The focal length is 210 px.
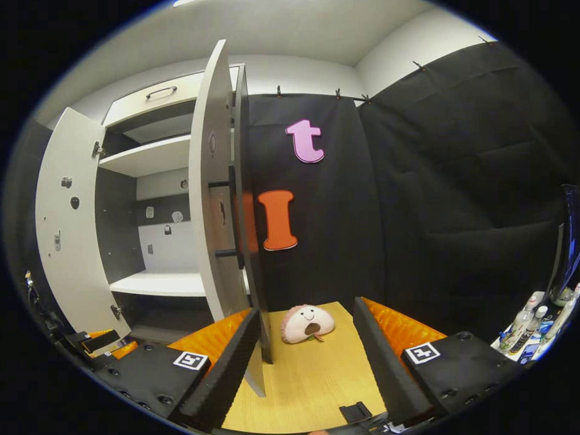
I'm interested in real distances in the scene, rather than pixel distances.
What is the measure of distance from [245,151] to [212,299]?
21.31 inches

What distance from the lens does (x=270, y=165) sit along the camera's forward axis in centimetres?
104.9

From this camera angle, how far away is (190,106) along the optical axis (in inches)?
19.32

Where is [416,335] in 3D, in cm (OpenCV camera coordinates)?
(6.9, 7.3, 7.5)

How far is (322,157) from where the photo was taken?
1.103 meters

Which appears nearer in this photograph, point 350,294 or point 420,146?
point 420,146

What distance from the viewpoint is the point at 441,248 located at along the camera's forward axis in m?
0.761

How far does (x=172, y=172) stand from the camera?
0.697m

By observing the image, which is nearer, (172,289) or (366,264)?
(172,289)

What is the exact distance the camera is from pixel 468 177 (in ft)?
2.064

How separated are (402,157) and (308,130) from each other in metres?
0.586

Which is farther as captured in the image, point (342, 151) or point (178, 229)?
point (342, 151)

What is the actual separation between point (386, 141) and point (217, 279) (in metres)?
1.248

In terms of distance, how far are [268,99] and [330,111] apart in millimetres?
421

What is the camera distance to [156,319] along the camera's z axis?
1.954 ft

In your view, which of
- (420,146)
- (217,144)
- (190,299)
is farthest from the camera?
(420,146)

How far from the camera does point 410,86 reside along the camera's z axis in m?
0.820

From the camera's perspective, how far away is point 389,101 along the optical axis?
1003 millimetres

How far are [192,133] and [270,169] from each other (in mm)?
831

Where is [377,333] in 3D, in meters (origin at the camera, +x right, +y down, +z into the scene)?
(0.049, 0.075, 0.088)

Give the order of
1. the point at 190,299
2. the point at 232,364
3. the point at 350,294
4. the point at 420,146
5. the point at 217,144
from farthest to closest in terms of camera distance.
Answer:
the point at 350,294 > the point at 420,146 > the point at 190,299 > the point at 217,144 > the point at 232,364

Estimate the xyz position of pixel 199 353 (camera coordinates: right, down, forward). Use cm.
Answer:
(-4.9, 8.0, 7.3)

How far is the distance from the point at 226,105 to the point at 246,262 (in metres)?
0.470
